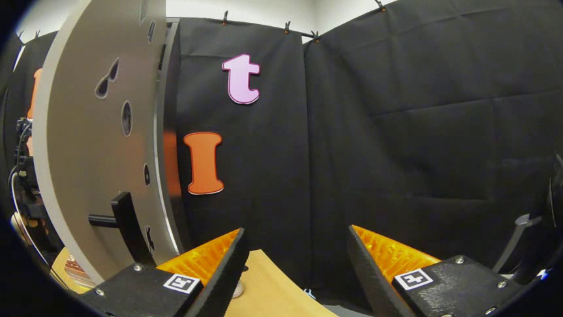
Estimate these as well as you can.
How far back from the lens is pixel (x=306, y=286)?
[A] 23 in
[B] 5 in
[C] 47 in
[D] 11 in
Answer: A
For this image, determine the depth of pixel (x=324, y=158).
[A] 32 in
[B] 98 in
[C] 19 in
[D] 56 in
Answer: C
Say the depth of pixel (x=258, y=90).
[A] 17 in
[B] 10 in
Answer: A
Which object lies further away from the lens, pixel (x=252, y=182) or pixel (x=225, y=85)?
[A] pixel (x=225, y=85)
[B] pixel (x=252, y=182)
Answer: B
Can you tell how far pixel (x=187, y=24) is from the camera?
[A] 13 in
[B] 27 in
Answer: A
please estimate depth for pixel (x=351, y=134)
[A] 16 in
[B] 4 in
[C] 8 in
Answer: A
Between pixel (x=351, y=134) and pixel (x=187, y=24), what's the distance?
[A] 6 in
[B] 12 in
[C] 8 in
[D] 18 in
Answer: D
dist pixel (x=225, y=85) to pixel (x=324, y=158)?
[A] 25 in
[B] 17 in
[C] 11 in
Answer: C
